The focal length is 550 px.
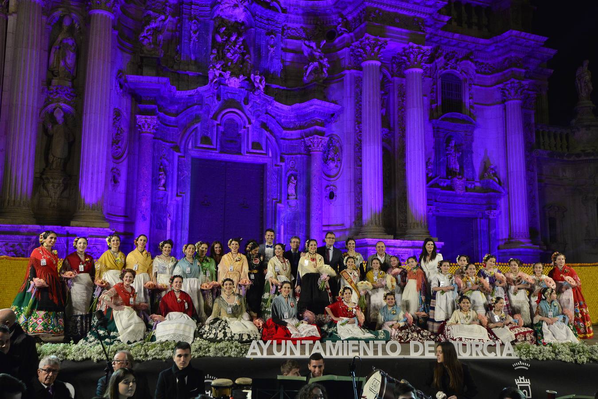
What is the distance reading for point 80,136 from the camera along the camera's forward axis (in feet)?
52.6

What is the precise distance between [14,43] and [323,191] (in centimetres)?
1060

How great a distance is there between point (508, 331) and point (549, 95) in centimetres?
1829

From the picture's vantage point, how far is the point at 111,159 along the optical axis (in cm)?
1661

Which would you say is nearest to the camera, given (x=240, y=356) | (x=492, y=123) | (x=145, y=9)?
(x=240, y=356)

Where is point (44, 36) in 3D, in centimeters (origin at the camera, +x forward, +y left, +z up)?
(1596, 737, 474)

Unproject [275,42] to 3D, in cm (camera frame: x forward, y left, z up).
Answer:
(2003, 85, 572)

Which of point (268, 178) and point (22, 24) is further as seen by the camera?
point (268, 178)

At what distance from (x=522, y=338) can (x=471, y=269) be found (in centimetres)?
167

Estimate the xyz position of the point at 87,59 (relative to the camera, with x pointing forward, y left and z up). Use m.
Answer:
(15.98, 6.13, 4.06)

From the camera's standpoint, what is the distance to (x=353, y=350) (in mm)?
9719

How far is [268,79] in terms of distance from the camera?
19.9 m

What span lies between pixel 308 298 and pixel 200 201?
317 inches

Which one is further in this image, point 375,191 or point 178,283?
point 375,191

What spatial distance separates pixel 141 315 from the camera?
10609 millimetres

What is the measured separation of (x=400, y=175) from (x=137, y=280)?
11102mm

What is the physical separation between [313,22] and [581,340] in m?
14.0

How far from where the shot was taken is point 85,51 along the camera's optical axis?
53.6 feet

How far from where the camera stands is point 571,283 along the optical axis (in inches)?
482

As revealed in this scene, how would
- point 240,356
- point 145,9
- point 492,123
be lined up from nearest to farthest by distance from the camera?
1. point 240,356
2. point 145,9
3. point 492,123

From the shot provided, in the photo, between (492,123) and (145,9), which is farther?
(492,123)

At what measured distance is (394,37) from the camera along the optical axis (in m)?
19.3

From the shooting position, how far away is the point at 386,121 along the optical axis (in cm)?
1992
